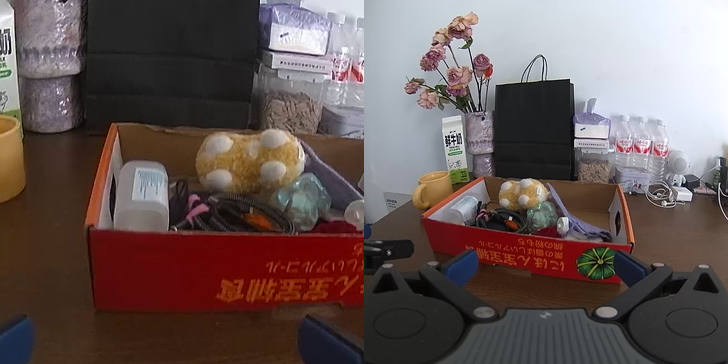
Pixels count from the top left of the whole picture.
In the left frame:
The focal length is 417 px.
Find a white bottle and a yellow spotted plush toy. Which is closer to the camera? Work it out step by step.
White bottle: at (143, 195), depth ≈ 31.2 cm
Yellow spotted plush toy: at (247, 161), depth ≈ 36.8 cm
Compare the depths: 31.2 < 36.8
Closer to the camera: white bottle
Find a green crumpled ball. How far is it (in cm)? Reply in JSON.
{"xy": [302, 200], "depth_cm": 36.8}
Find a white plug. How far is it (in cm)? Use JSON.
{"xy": [362, 214], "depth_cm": 33.8}
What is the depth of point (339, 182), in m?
0.363
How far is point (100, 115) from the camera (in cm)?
63.0
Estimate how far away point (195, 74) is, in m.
0.600
